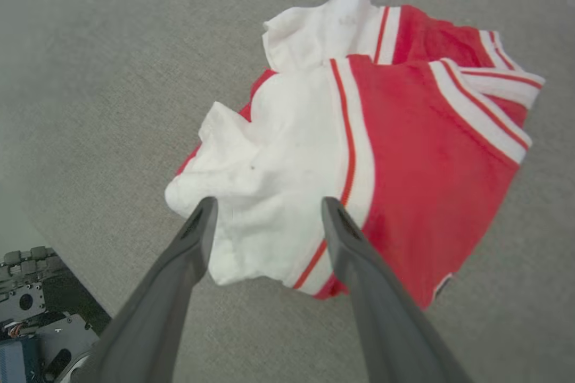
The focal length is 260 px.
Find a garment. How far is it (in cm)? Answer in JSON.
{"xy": [404, 160], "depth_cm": 13.5}
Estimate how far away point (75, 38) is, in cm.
24.9
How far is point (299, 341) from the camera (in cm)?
17.1
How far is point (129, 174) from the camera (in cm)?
21.2
